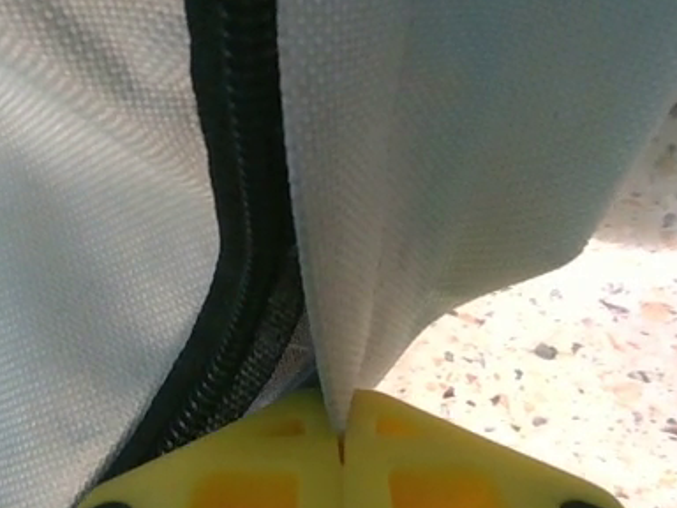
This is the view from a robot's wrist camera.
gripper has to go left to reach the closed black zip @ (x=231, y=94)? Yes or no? Yes
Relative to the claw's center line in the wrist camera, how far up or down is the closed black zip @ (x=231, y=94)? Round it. 5 cm up in the wrist view.
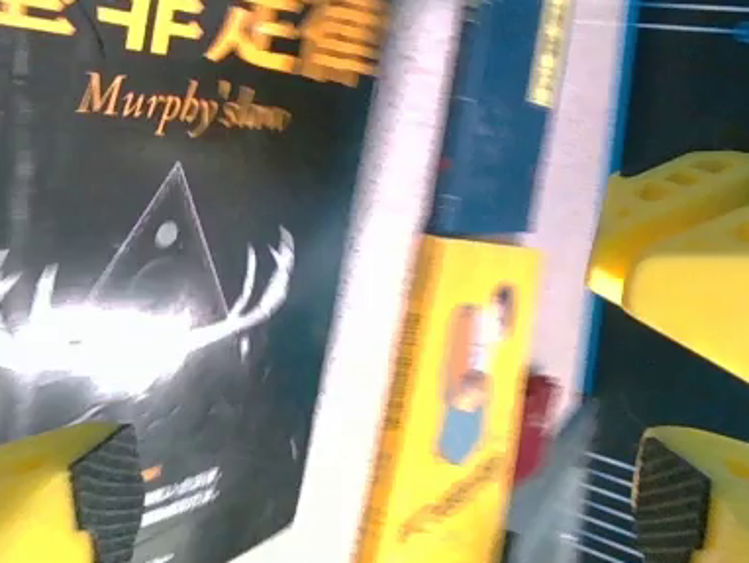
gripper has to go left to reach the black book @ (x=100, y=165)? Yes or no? Yes
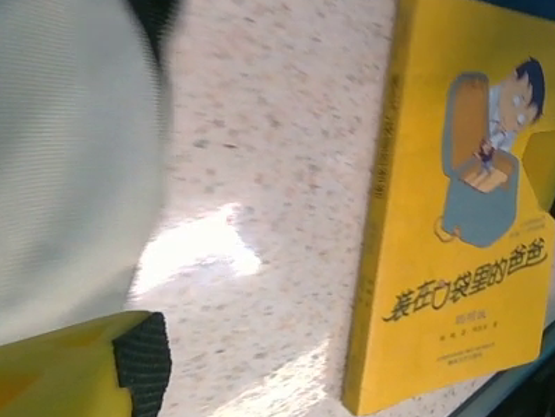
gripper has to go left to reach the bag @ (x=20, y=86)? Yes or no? Yes
